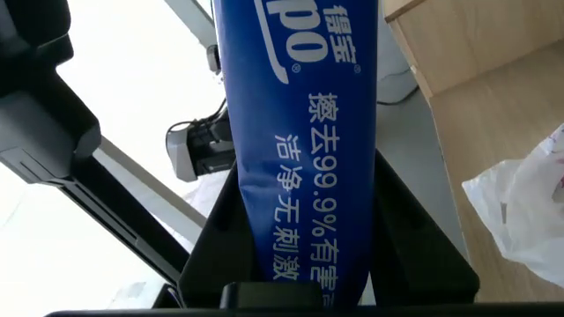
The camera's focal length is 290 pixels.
How far does pixel 529,198 lie from the point of view of this shot (cm)? Leave out the unit.

41.5

Which is closer to the camera if you compare pixel 522,282 and pixel 526,102?

pixel 522,282

Compare the depth of pixel 507,112 and pixel 515,252. Which is farther?

pixel 507,112

Measure the straight-line distance from pixel 522,282 to pixel 507,112. (Unit: cm) Leave out the unit.

38.7

